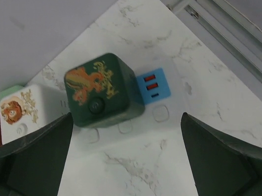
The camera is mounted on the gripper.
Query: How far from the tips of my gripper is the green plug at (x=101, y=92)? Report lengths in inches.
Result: 1.3 inches
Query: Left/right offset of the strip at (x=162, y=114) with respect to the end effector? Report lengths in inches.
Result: right 1.5 inches
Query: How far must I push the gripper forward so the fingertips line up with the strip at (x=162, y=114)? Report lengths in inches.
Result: 1.4 inches
